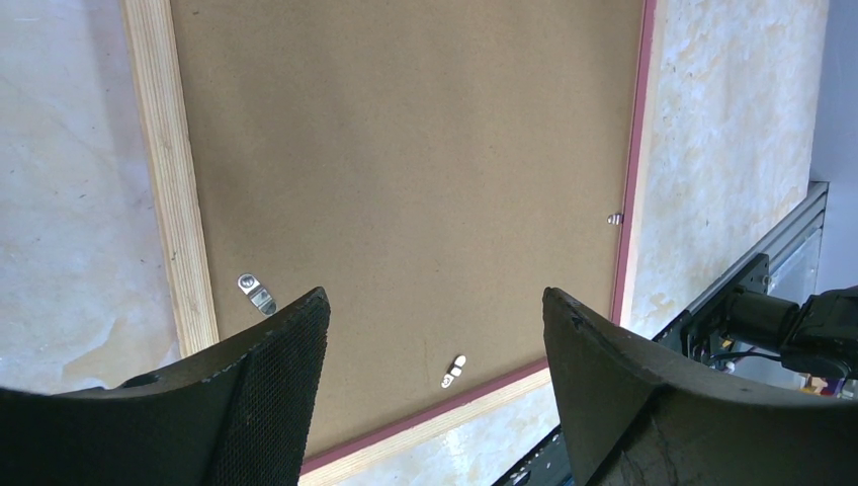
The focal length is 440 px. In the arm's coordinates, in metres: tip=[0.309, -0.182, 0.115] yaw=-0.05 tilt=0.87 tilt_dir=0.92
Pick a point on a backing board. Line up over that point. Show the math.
Backing board: at (409, 127)
Spot straight below the gripper: (331, 249)
Gap right in the image ~ 0.046 m
Gap up in the image ~ 0.064 m
Image right, in the arm's axes = (cos(yaw), sin(yaw)) = (cos(-0.05), sin(-0.05)) = (0.999, -0.050)
Image up, in the arm's axes = (-sin(yaw), cos(yaw)) = (0.050, 0.999)
Move = gap right * image right + gap up * image up = 0.046 * (0.999, -0.050) + 0.064 * (0.050, 0.999) = (0.049, 0.062) m
Goal = tip + move = (0.309, -0.182) + (0.049, 0.062) = (0.358, -0.120) m
Distance to move = sqrt(0.049**2 + 0.062**2) = 0.079 m
Already lined up (within 0.02 m)? 0.079 >= 0.02, so no
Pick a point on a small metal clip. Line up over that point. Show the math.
Small metal clip: at (251, 288)
Spot straight below the gripper: (331, 249)
Gap right in the image ~ -0.040 m
Gap up in the image ~ -0.015 m
Image right, in the arm's axes = (cos(yaw), sin(yaw)) = (cos(-0.05), sin(-0.05)) = (0.999, -0.050)
Image up, in the arm's axes = (-sin(yaw), cos(yaw)) = (0.050, 0.999)
Move = gap right * image right + gap up * image up = -0.040 * (0.999, -0.050) + (-0.015) * (0.050, 0.999) = (-0.041, -0.013) m
Goal = tip + move = (0.309, -0.182) + (-0.041, -0.013) = (0.268, -0.195) m
Distance to move = sqrt((-0.041)**2 + (-0.013)**2) = 0.043 m
Already lined up (within 0.02 m)? 0.043 >= 0.02, so no
